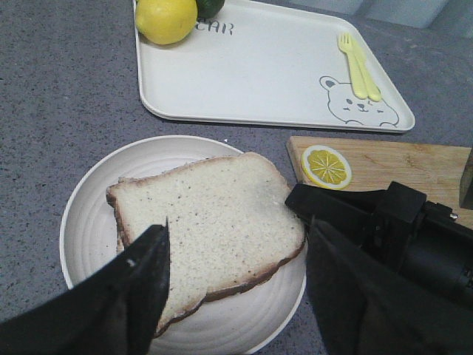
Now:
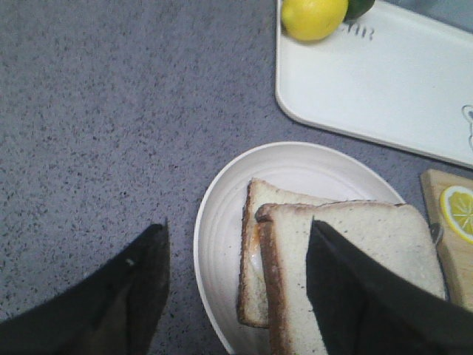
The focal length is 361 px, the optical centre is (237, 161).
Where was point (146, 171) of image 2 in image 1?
[11, 195]
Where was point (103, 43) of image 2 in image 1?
out of view
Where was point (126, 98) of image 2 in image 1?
out of view
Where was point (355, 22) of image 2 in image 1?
[214, 20]
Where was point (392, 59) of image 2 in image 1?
[253, 48]
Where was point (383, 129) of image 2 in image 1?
[250, 111]
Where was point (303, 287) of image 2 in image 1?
hidden
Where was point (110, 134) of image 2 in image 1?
out of view
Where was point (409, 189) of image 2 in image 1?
[277, 158]
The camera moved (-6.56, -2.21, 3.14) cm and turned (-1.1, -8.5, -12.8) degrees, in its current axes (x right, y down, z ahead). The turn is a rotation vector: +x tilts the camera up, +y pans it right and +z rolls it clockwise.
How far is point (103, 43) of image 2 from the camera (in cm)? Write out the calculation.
Match in image 1: out of view, so can't triangulate
Depth: about 33.9 cm
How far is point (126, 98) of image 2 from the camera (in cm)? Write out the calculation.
Match in image 1: out of view, so can't triangulate
Depth: about 31.5 cm
